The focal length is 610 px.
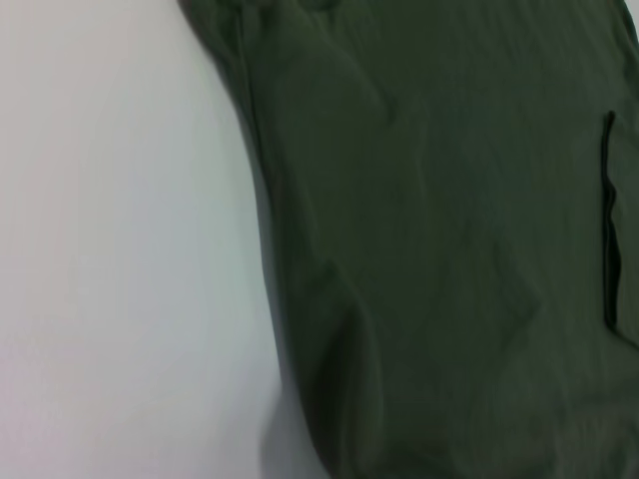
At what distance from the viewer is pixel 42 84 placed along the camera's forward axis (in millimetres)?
182

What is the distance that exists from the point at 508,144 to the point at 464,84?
47mm

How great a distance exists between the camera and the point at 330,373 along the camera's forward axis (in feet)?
0.746

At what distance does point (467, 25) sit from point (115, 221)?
26.1 centimetres

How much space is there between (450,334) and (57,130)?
0.185m

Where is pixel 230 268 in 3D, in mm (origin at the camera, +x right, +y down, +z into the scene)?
(-29, 9, 214)

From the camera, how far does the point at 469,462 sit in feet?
0.889

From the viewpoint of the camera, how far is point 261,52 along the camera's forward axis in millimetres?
234

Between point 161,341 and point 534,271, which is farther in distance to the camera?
point 534,271

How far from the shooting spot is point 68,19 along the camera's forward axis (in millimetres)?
192

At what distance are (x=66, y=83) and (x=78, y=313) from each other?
0.232ft

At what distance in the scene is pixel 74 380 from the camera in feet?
0.558

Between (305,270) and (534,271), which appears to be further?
(534,271)

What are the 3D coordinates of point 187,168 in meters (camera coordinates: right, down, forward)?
(-0.043, -0.026, 0.211)

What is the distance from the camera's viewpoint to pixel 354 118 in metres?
0.260

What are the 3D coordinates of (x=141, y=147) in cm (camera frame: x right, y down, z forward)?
(-5.6, -3.2, 20.0)

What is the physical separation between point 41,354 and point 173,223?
5.8 cm

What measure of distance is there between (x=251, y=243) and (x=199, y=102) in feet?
0.179

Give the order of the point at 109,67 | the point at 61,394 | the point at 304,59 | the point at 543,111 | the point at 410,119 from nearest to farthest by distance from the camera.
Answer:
the point at 61,394, the point at 109,67, the point at 304,59, the point at 410,119, the point at 543,111

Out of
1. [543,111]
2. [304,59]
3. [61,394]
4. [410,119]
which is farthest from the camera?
[543,111]

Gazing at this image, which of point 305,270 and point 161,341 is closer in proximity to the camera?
point 161,341

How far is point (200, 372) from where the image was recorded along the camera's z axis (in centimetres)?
19.7

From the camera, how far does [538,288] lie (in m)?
0.344
